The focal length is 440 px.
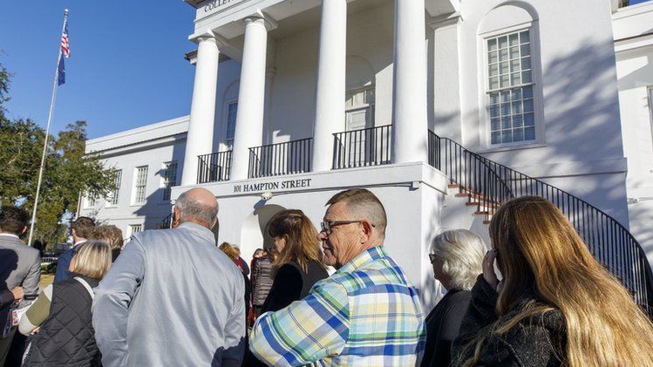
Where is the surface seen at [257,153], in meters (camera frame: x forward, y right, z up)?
(14.50, -2.31, 0.99)

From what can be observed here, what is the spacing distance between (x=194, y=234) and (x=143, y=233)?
287 mm

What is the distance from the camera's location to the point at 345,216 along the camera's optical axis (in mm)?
2080

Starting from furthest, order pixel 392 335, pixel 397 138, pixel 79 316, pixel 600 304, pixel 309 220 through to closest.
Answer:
pixel 397 138
pixel 309 220
pixel 79 316
pixel 392 335
pixel 600 304

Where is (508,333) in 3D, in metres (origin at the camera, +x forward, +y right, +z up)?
(1.52, 0.60, -0.50)

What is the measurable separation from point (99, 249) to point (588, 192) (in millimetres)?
10675

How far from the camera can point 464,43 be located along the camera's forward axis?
12.7 metres

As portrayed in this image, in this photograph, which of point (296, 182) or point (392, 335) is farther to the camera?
point (296, 182)

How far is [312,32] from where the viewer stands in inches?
625

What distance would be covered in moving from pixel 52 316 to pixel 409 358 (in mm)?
2263

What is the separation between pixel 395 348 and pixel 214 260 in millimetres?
1122

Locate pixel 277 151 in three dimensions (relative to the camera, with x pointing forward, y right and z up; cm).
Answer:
(1443, -163, 107)

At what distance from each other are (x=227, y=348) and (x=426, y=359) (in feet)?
3.76

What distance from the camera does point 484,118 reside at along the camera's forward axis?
1213cm

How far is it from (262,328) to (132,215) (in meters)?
21.9

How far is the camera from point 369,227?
2.05 meters

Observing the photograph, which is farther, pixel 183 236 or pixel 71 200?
pixel 71 200

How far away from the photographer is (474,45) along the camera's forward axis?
12426 mm

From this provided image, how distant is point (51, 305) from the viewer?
277 cm

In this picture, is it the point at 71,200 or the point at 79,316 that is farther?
the point at 71,200

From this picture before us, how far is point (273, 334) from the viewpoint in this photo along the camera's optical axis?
5.64 feet

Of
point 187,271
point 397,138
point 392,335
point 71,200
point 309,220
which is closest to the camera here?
point 392,335

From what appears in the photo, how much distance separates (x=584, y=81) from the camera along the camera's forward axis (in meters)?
10.9
